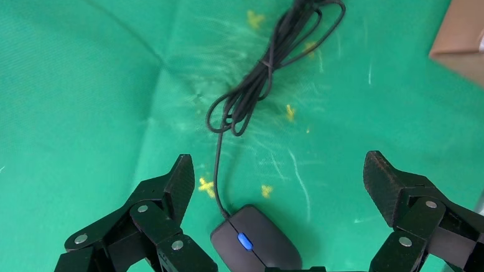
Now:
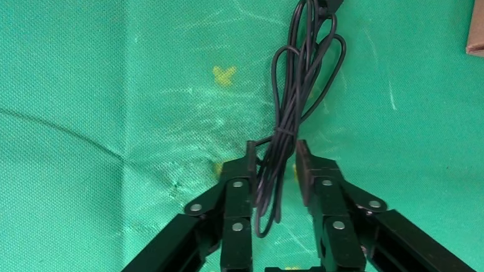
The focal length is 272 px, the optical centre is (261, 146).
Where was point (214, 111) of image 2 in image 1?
[240, 45]
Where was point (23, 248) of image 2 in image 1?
[68, 112]
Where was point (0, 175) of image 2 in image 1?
[66, 47]
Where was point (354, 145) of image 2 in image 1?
[334, 103]
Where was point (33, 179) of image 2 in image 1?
[90, 58]
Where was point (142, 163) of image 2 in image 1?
[177, 70]
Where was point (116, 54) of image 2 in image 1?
out of view
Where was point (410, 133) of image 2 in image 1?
[376, 106]
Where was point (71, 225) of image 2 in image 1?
[110, 105]
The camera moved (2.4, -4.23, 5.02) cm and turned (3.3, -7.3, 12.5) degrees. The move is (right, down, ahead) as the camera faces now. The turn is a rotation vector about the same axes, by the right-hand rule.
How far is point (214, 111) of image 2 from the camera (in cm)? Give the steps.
Same point in image 1: (240, 45)
Lens distortion: small
Corrected for the turn = (240, 45) rotated by (-3.3, 7.3, -12.5) degrees = (255, 66)
Parallax in y = 66 - 111 = -45 px
Pixels from centre = 66 - 146 = -80 px
Depth = (focal length · move down - pixels from centre · move ahead) / parallax = (272 · (-4.23) - (-80) · 5.02) / (-45) = (-1150.56 - (-401.6)) / (-45) = -748.96 / (-45) = 16.6 cm
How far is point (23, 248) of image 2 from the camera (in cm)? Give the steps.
Same point in image 1: (68, 112)
Lens distortion: small
Corrected for the turn = (68, 112) rotated by (-3.3, 7.3, -12.5) degrees = (115, 165)
Parallax in x = 115 - 23 = 92 px
Pixels from centre = 115 - 261 = -146 px
Depth = (focal length · move right - pixels from centre · move ahead) / parallax = (272 · 2.4 - (-146) · 5.02) / 92 = (652.8 - (-732.92)) / 92 = 1385.72 / 92 = 15.1 cm
